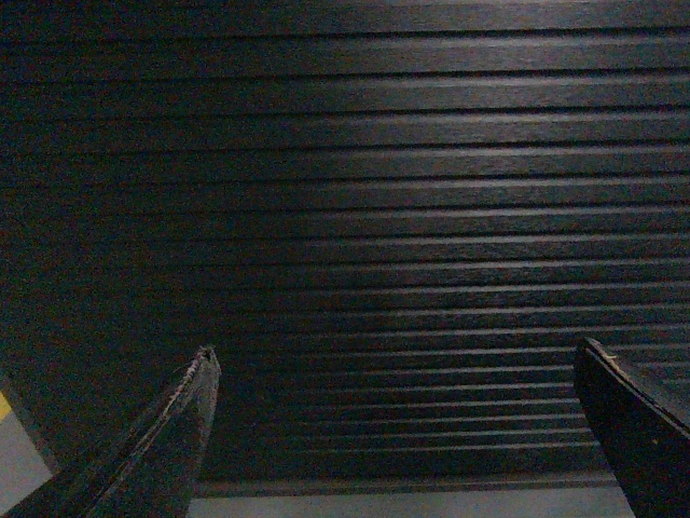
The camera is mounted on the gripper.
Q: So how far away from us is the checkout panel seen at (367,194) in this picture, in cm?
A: Roughly 30.1 centimetres.
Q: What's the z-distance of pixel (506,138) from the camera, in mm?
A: About 286 millimetres from the camera.
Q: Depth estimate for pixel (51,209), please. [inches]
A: It's roughly 11.9 inches from the lens.
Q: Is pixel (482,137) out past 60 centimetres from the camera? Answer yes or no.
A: No
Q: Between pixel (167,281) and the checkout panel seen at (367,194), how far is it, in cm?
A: Just about 16.6 centimetres.
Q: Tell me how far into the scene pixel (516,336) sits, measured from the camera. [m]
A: About 0.368 metres from the camera.
